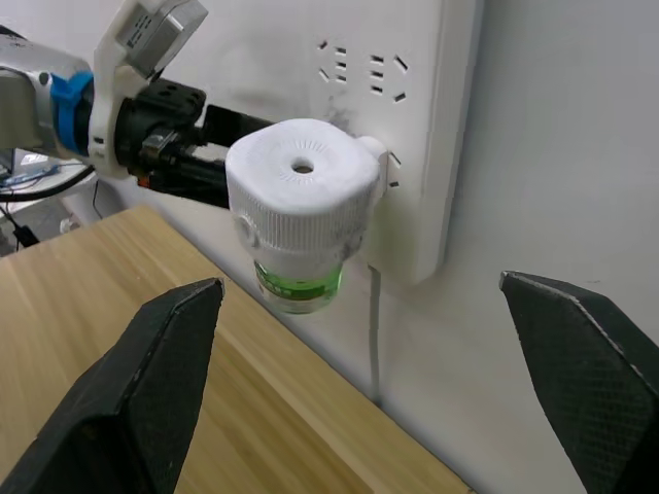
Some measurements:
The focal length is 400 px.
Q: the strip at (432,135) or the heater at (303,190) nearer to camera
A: The heater.
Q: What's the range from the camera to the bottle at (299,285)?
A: 17.4 cm.
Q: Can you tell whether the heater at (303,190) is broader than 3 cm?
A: Yes.
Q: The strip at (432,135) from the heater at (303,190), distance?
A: 6.5 cm.
